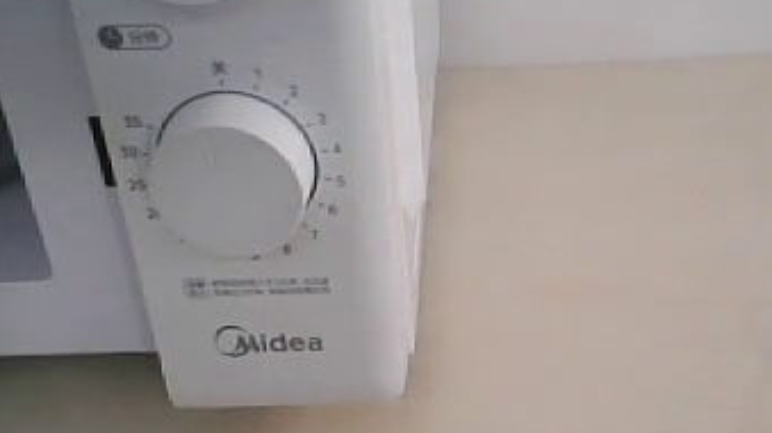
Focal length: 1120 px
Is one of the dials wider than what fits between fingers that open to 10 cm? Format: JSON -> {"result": false}
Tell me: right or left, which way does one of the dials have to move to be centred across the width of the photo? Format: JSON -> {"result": "right"}
